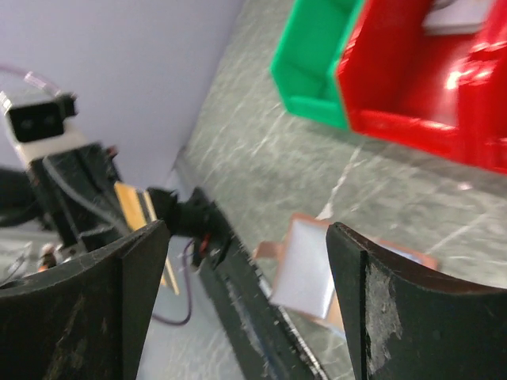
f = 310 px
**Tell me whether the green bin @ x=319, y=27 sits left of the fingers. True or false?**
false

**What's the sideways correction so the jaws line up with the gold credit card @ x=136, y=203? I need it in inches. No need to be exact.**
About 3 in left.

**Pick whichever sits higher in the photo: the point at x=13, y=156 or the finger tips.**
The point at x=13, y=156 is higher in the photo.

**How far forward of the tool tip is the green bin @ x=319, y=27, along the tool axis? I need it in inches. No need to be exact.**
The green bin @ x=319, y=27 is 12 in ahead.

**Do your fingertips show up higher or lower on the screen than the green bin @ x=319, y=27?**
In the picture, the fingertips appear lower than the green bin @ x=319, y=27.

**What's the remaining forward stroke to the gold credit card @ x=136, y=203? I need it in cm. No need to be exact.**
About 5 cm, forward only.

